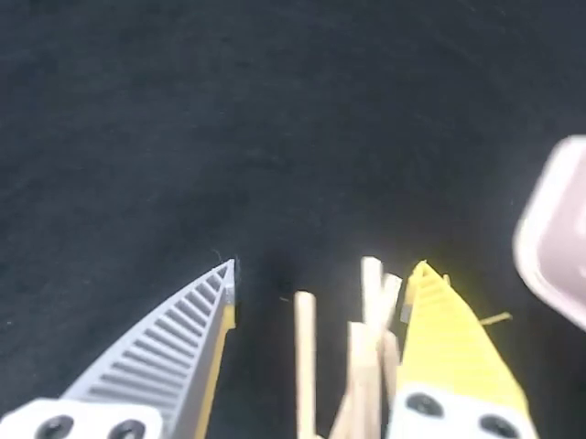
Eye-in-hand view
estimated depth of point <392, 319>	16 centimetres
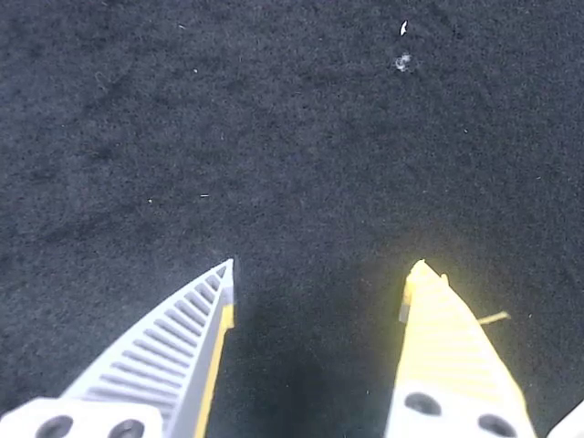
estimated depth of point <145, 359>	9 centimetres
